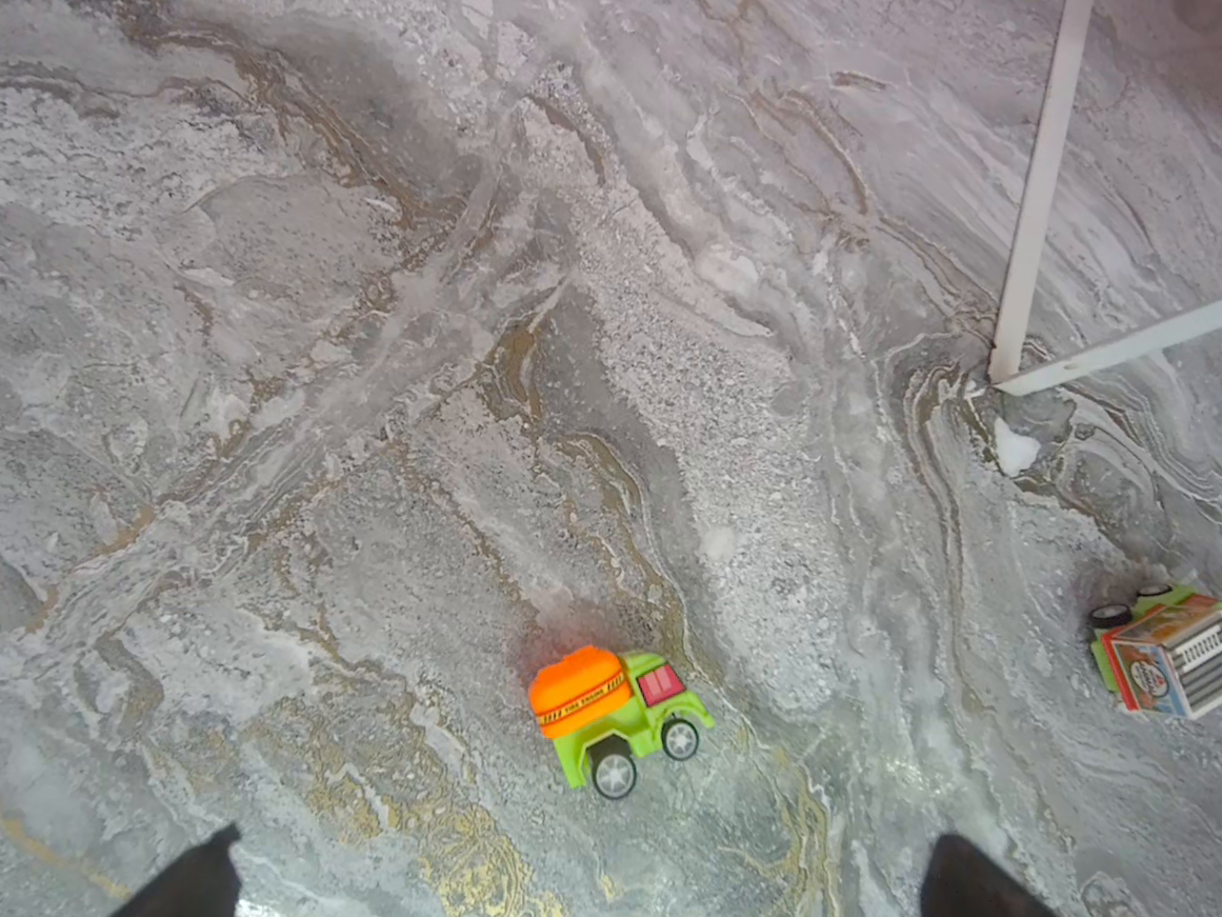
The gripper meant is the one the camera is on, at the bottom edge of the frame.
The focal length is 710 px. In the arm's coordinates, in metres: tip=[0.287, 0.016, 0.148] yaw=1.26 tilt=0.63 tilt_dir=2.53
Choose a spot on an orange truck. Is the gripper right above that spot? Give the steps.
Orange truck: pixel (619, 709)
Where the gripper would land: (492, 695)
Offset right in the image ≈ 0.036 m
Offset up in the image ≈ -0.001 m
Image right, in the arm's axes = (cos(yaw), sin(yaw)) = (cos(1.26), sin(1.26)) = (0.306, 0.952)
Image up, in the arm's axes = (-sin(yaw), cos(yaw)) = (-0.952, 0.306)
Move = offset right × image right + offset up × image up = 0.036 × (0.306, 0.952) + (-0.001) × (-0.952, 0.306) = (0.012, 0.034) m
Target = tip + move = (0.287, 0.016) + (0.012, 0.034) = (0.299, 0.050) m
Length of the move = √(0.012² + 0.034²) = 0.036 m
Lined up (within 0.02 m)? 0.036 ≥ 0.02, so no
